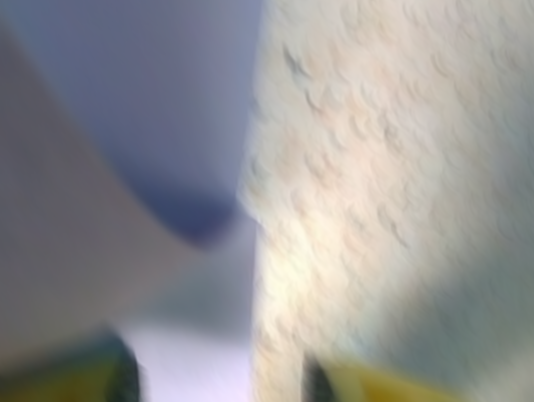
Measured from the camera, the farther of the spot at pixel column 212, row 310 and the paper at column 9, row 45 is the spot at pixel column 212, row 310.
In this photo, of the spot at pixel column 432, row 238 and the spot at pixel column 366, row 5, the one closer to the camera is the spot at pixel column 366, row 5.
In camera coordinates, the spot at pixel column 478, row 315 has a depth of 0.25 m.
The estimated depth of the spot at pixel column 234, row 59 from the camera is 0.09 m.
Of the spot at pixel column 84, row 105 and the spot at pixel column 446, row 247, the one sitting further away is the spot at pixel column 446, row 247.
